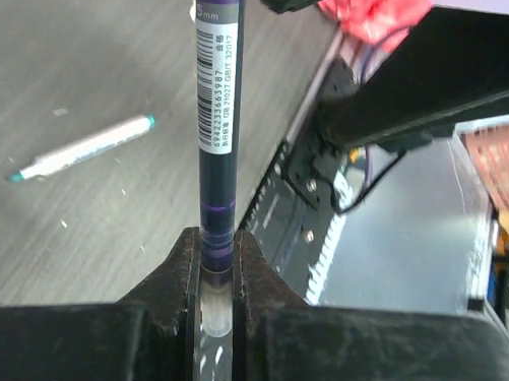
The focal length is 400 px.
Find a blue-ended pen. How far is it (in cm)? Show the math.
Position in the image: (91, 145)
Edges: (9, 180), (154, 121)
Size in the image = √((154 - 9)² + (180 - 121)²) = 157 px
Real size ≈ 11.2 cm
Depth = focal length · real size / size in the image = 400 · 11.2 / 157 = 28.5 cm
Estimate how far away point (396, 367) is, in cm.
3.1
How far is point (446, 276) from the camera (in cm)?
65.3
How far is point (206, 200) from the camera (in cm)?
10.5
